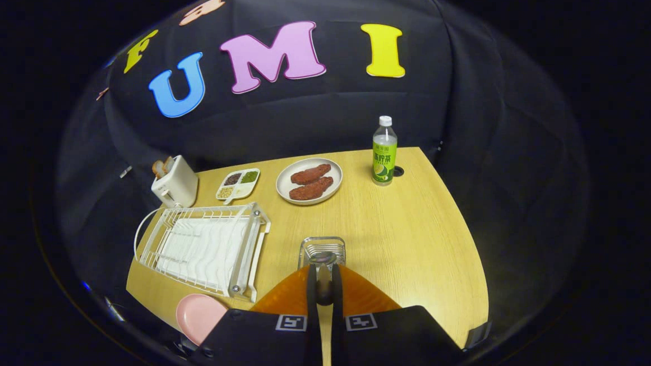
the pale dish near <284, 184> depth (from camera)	0.561 metres.
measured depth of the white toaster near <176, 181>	0.478 metres.
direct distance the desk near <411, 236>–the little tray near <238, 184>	0.560 metres.
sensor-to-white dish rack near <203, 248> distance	0.388 metres.
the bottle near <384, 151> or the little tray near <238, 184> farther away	The little tray.
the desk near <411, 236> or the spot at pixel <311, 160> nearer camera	The desk near <411, 236>.
